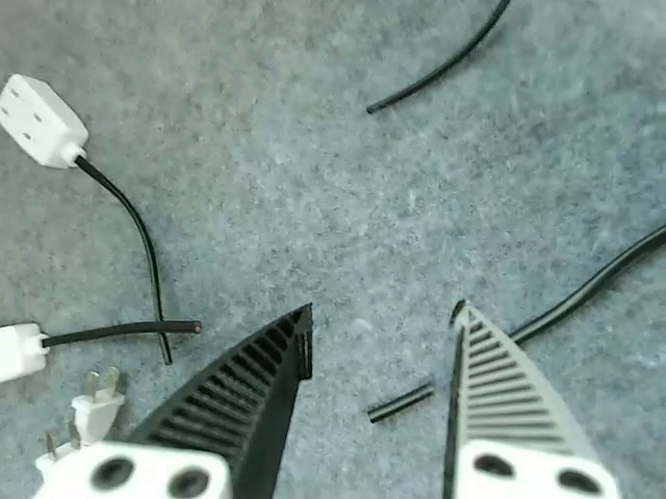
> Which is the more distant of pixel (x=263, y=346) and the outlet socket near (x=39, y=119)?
The outlet socket near (x=39, y=119)
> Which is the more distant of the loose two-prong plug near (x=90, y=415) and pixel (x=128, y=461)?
The loose two-prong plug near (x=90, y=415)
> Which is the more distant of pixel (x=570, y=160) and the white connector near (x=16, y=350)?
The white connector near (x=16, y=350)
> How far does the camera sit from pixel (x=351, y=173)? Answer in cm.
20.0 cm
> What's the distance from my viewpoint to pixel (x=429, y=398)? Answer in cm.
18.6 cm
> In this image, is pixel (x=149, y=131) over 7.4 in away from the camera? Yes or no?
Yes
